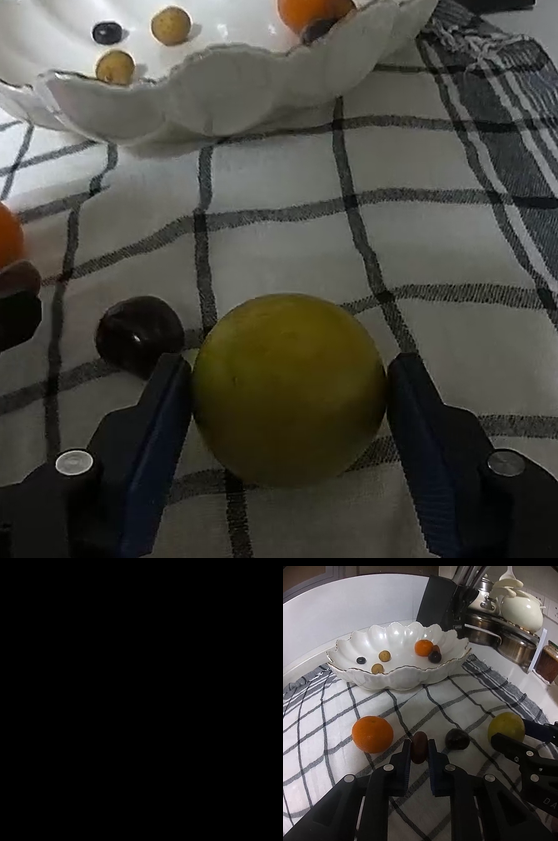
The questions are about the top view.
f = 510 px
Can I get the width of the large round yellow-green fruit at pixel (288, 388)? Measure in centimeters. 4.4 centimeters.
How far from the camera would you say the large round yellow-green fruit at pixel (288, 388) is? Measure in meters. 0.104 meters.
